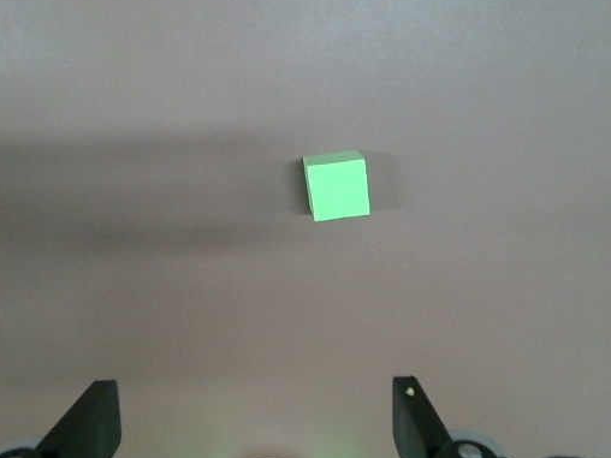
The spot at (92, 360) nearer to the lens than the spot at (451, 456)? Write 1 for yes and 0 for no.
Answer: 0
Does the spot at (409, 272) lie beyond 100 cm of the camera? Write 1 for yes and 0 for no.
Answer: 0
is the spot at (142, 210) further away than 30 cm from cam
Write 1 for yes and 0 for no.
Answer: 1
